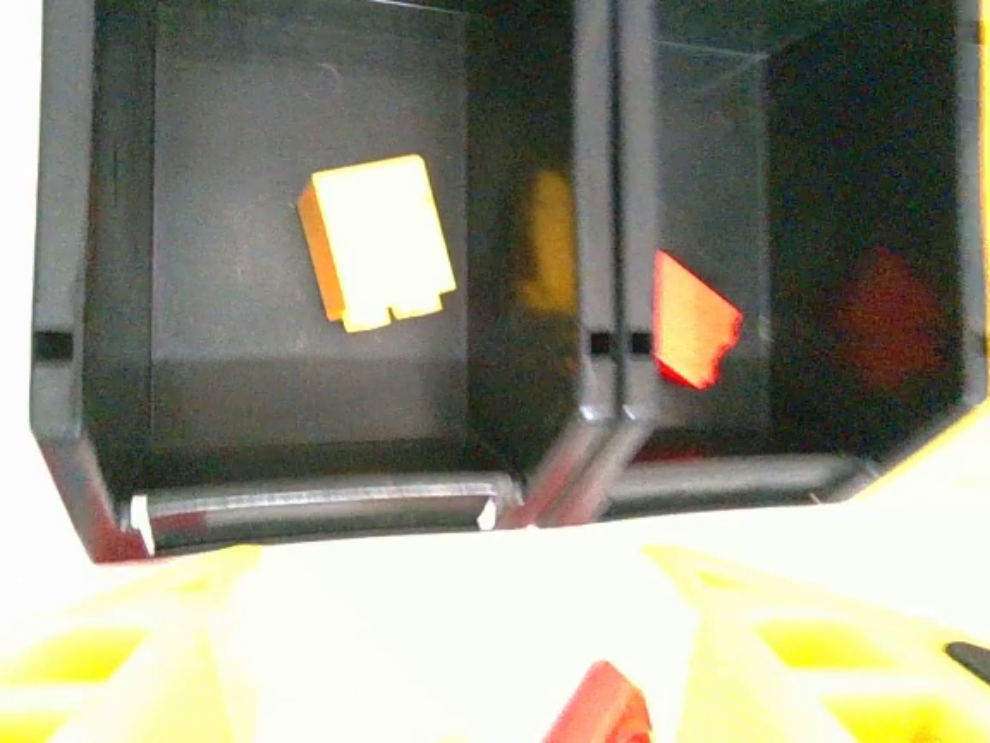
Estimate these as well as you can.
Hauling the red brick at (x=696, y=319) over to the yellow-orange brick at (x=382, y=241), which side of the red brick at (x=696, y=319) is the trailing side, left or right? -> Right.
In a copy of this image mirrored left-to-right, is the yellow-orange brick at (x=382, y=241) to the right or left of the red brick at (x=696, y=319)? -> Right.
